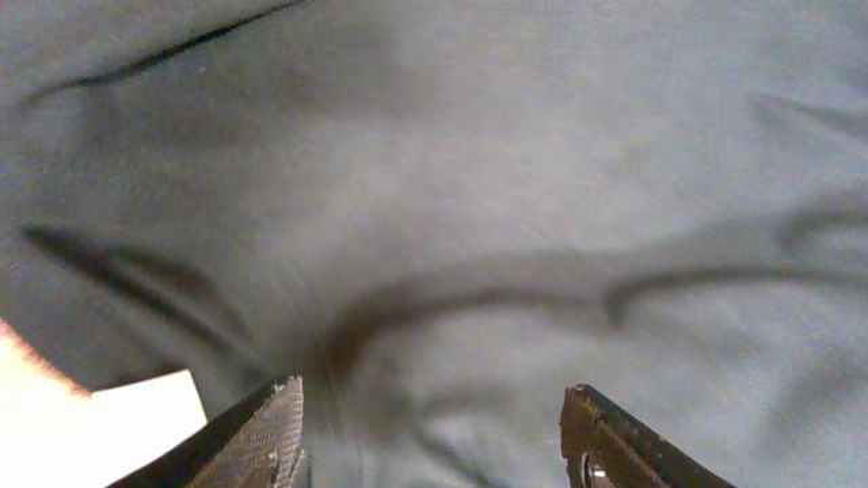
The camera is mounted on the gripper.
How far is the T-shirt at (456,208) displaced sideways from the gripper fingers? Give it in m.
right: 0.009 m
How far does the hand need to go straight ahead to be even with the T-shirt?
(A) 0.012 m
(B) 0.025 m
(C) 0.108 m
(D) 0.052 m
(C)
